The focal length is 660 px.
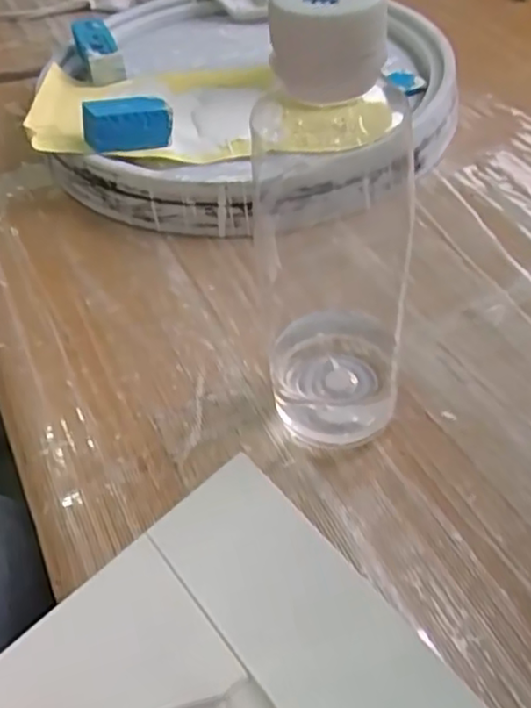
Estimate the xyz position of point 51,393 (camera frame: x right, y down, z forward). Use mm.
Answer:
(-107, 20, 334)

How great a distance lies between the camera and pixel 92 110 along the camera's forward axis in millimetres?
400

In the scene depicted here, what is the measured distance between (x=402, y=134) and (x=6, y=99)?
1.081ft

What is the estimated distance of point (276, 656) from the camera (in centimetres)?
22.8

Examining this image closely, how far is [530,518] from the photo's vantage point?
27.4cm

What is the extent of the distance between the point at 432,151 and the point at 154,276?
7.67 inches

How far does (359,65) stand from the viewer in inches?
6.95

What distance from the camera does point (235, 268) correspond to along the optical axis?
1.262ft

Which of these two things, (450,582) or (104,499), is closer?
(450,582)

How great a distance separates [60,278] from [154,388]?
105mm

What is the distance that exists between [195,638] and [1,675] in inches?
2.84

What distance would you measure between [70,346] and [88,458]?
0.070 metres

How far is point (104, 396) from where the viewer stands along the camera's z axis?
1.085ft

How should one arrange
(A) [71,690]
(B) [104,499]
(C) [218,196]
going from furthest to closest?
(C) [218,196]
(B) [104,499]
(A) [71,690]

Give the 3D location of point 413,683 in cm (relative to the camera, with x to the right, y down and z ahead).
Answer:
(4.7, 10.3, 21.1)

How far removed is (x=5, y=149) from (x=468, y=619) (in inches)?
17.04

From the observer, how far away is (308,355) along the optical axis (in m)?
0.308

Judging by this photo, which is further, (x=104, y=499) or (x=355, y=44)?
(x=104, y=499)

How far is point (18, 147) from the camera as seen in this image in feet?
1.571

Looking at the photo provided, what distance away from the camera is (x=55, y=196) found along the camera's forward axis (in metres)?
0.440

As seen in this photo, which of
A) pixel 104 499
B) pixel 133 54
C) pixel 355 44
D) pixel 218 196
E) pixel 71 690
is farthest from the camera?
pixel 133 54

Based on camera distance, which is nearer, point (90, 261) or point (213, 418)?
point (213, 418)

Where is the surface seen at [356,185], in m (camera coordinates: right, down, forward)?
(0.055, -0.101, 0.393)
